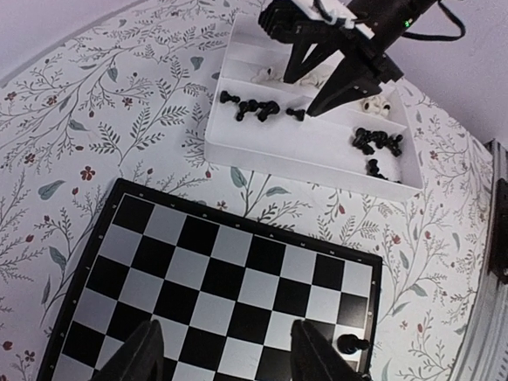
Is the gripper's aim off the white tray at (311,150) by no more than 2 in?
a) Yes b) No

b

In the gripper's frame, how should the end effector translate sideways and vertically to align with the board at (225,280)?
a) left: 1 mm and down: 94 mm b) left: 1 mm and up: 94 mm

a

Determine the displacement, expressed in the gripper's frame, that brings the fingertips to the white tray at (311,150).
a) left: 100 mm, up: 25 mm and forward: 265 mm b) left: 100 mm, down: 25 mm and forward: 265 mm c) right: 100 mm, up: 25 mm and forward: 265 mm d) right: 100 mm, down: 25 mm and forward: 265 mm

d

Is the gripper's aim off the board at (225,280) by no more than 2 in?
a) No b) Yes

a

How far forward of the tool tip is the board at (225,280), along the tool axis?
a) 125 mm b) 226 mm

a

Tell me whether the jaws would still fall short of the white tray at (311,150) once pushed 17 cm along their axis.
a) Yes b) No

a

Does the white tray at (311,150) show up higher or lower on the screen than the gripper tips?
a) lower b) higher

b

